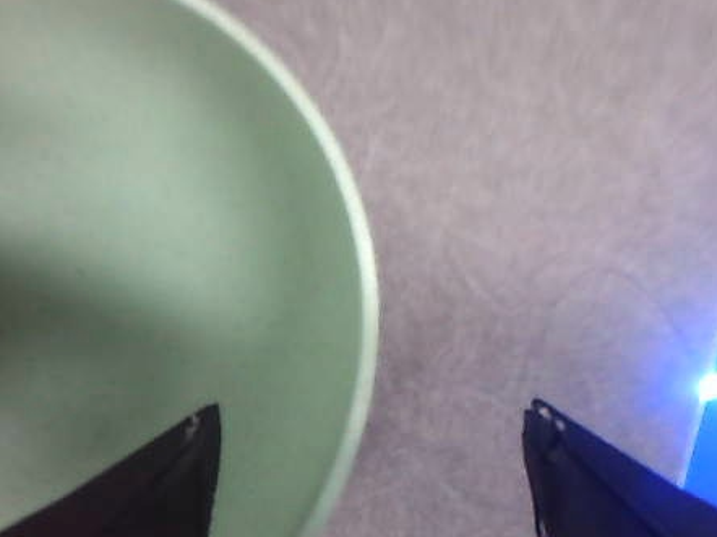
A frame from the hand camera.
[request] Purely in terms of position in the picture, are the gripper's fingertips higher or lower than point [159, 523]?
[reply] higher
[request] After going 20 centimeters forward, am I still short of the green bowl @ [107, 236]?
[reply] no
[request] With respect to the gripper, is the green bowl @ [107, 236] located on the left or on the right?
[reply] left
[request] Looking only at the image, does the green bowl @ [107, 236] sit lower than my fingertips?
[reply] no
